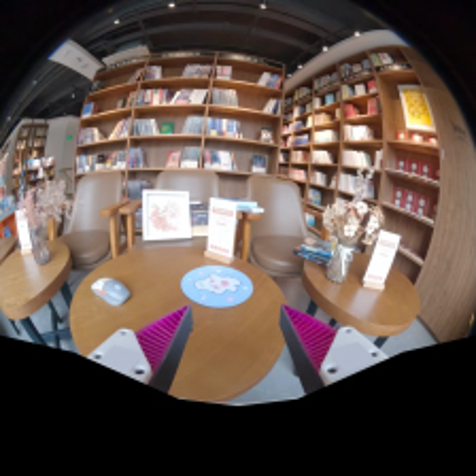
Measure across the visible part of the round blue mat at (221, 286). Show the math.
Physical size ≈ 19.7 cm
Edge pixels: (181, 286), (251, 286)
Apparent size = 251 − 181 = 70 px
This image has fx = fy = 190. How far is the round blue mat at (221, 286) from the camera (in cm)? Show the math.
Distance = focal length × physical size ÷ apparent size = 190 × 19.7 ÷ 70 = 53.5 cm
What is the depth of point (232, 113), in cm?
184.2
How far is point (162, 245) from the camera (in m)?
0.92
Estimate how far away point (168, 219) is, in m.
1.01
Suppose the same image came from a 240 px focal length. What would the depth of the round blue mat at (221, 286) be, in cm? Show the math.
Distance = focal length × physical size ÷ apparent size = 240 × 19.7 ÷ 70 = 67.5 cm
